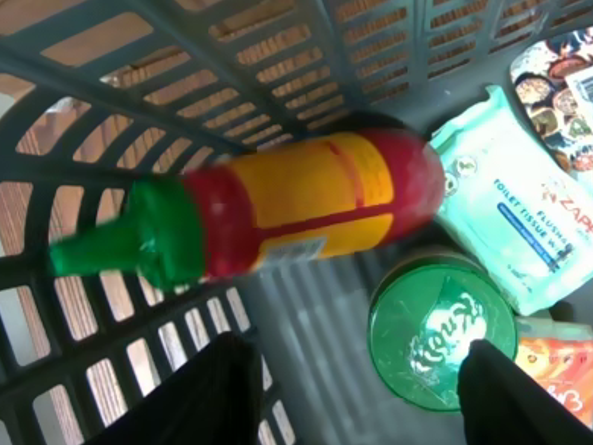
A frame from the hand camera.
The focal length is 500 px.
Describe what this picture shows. A dark gripper reaches into a dark plastic basket holding a red bottle with a green cap, a green-lidded jar, a pack of toilet tissue and a few other packages.
fingertips—the sauce bottle at <295, 201> distance? about 101 mm
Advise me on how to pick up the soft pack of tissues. Pinch it gently by the sides so the soft wrapper doesn't tear.
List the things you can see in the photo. Basket, red bottle, green-lidded jar, toilet tissue pack, other packages
